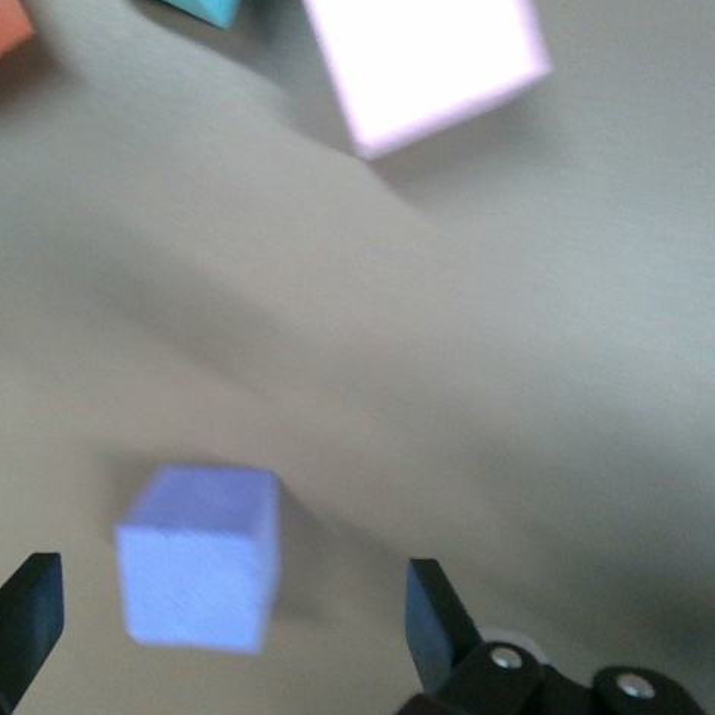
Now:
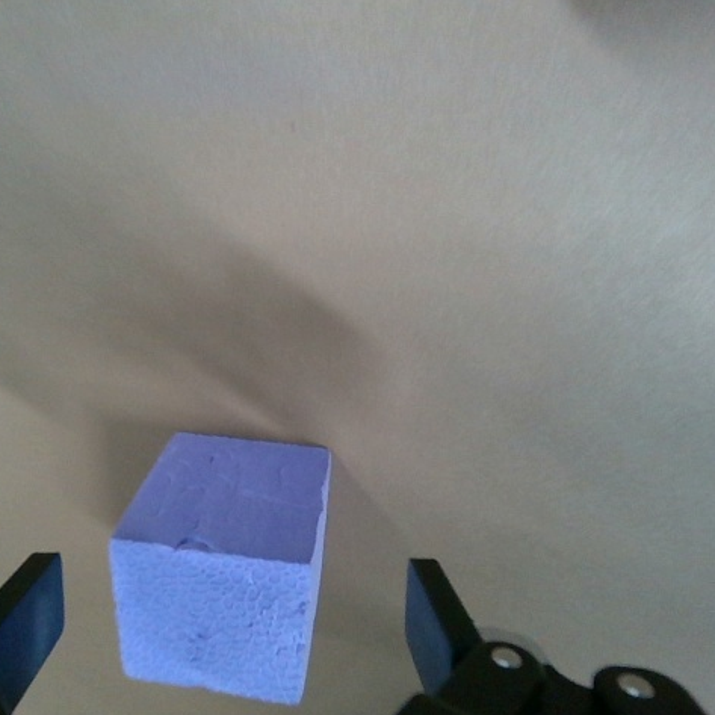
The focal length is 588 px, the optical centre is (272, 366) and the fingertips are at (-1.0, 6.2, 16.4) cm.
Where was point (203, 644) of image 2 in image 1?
[188, 608]
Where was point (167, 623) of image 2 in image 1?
[161, 593]
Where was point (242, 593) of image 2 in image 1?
[212, 565]
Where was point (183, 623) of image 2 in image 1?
[173, 593]
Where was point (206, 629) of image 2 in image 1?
[189, 596]
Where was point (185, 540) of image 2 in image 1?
[171, 530]
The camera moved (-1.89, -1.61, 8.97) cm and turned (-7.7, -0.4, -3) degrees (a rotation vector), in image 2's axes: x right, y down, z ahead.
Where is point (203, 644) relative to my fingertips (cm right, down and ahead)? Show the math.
Same point in image 1: (188, 608)
Lens distortion: small
Without the rotation = (188, 608) rotated by (7.7, 0.4, 3) degrees = (186, 515)
Parallax in y = 515 - 644 = -129 px
Pixels from centre = 515 - 366 = 149 px
Depth = (focal length · move down - pixels from centre · move ahead) / parallax = (588 · (-1.61) - 149 · 8.97) / (-129) = (-946.68 - 1336.53) / (-129) = -2283.21 / (-129) = 17.7 cm
Right of the camera = (x - centre x) · depth / focal length = (203 - 272) · 17.7 / 588 = -2.1 cm
Down from the camera = (y - centre y) · depth / focal length = (644 - 366) · 17.7 / 588 = 8.4 cm
Offset = (right, down, depth) - fingertips = (-2.1, 8.4, 17.7) - (-1.0, 6.2, 16.4) = (-1.1, 2.2, 1.3) cm
Between the fingers? no
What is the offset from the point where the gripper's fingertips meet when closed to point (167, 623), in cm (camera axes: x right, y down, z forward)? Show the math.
Same point in image 1: (161, 593)
Lens distortion: small
Without the rotation = (161, 593) rotated by (7.7, 0.4, 3) degrees = (160, 500)
Parallax in y = 500 - 623 = -123 px
Pixels from centre = 500 - 366 = 134 px
Depth = (focal length · move down - pixels from centre · move ahead) / parallax = (588 · (-1.61) - 134 · 8.97) / (-123) = (-946.68 - 1201.98) / (-123) = -2148.66 / (-123) = 17.5 cm
Right of the camera = (x - centre x) · depth / focal length = (167 - 272) · 17.5 / 588 = -3.1 cm
Down from the camera = (y - centre y) · depth / focal length = (623 - 366) · 17.5 / 588 = 7.6 cm
Offset = (right, down, depth) - fingertips = (-3.1, 7.6, 17.5) - (-1.0, 6.2, 16.4) = (-2.1, 1.4, 1.1) cm
Between the fingers? maybe
